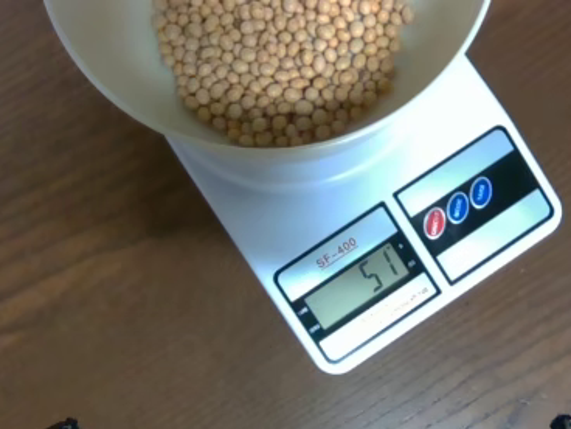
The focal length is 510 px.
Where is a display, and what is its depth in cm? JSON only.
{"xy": [376, 272], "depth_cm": 25.3}
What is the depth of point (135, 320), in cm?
26.9
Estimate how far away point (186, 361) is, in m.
0.268
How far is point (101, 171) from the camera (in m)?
0.275
